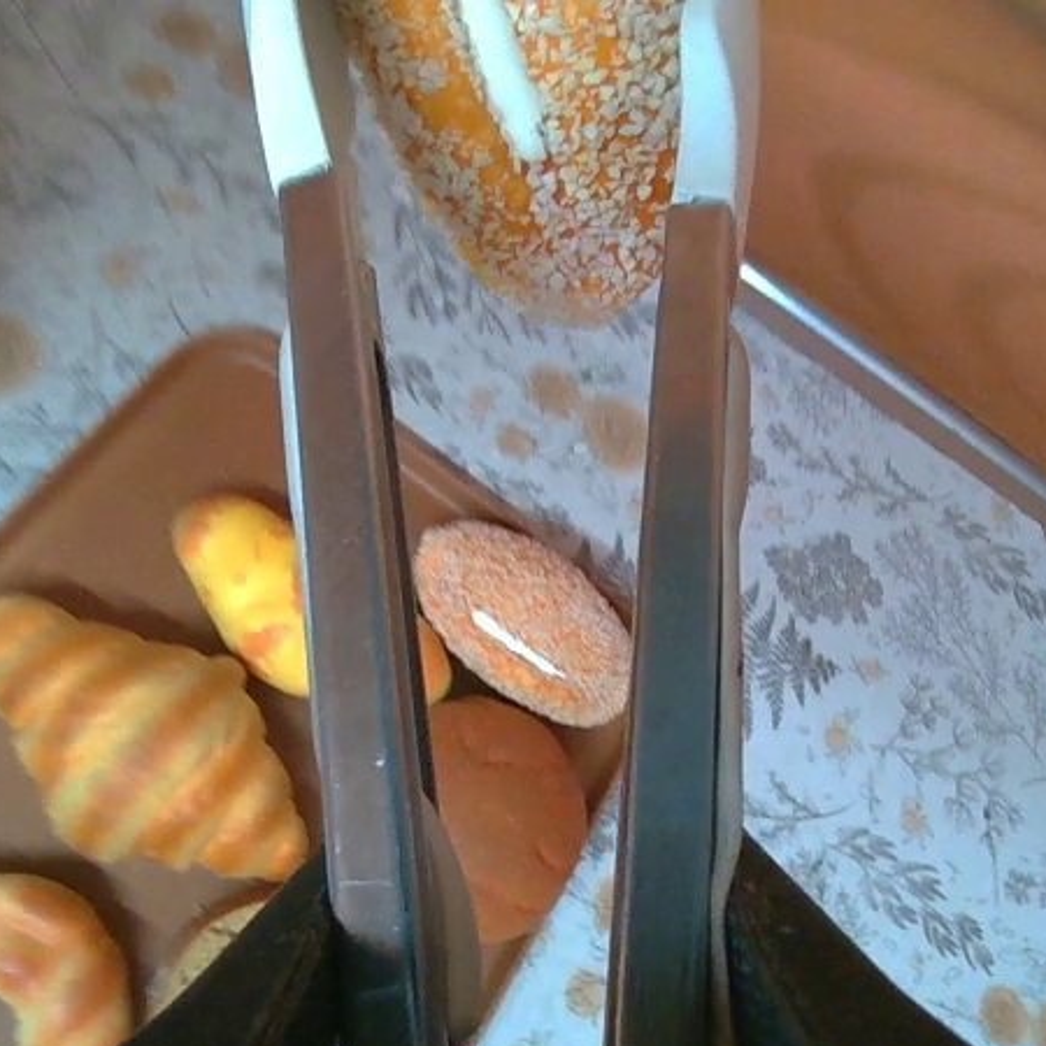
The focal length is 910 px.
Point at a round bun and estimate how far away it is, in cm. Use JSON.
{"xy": [514, 814], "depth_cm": 34.2}
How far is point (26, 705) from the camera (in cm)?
31.3
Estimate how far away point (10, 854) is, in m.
0.327
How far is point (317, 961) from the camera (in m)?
0.067
